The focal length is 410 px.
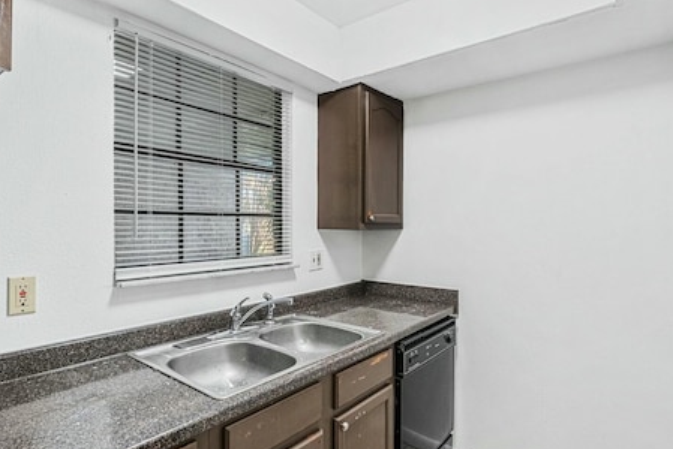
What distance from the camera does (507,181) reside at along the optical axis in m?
2.21

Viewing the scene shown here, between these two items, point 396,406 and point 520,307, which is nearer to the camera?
point 396,406

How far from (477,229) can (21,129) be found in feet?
6.84

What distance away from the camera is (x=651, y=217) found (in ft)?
6.02

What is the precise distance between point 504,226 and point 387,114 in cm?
94

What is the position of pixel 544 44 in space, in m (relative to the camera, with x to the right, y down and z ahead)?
(0.91, -0.79, 1.82)

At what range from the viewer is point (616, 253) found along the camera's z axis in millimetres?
1911

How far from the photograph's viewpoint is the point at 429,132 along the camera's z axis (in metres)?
2.51

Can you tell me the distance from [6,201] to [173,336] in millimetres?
757

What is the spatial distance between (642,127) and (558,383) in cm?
128

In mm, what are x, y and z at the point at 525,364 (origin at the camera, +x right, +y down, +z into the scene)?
(995, 741, 2142)

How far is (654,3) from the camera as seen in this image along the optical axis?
152cm

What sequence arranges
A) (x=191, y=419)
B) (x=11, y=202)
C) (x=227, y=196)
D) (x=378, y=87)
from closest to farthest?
1. (x=191, y=419)
2. (x=11, y=202)
3. (x=227, y=196)
4. (x=378, y=87)

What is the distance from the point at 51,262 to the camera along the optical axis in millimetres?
1360

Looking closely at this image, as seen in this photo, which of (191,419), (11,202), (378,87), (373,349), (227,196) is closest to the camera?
(191,419)

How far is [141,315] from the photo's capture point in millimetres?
1607

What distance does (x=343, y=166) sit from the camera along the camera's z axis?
2.33 m

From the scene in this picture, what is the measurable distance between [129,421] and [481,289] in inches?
73.0

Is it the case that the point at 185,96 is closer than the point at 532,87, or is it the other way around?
the point at 185,96

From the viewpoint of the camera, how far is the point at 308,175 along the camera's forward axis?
240cm

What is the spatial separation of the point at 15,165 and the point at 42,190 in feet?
0.34

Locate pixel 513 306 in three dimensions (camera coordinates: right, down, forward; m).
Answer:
(0.95, 0.44, 2.18)

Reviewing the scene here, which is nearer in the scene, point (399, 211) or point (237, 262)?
point (237, 262)
